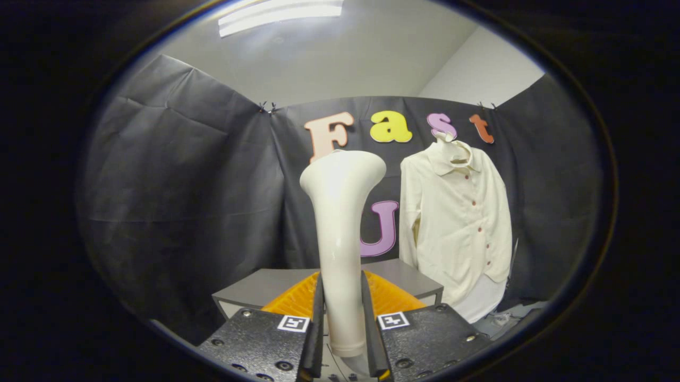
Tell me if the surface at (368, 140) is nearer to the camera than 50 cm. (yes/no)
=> No
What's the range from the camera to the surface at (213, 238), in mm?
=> 432 mm
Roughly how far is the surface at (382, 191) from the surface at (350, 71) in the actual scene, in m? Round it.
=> 2.03 m
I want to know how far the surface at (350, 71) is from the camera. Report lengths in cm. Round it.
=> 166 cm
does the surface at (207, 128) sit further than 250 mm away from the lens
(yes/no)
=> Yes
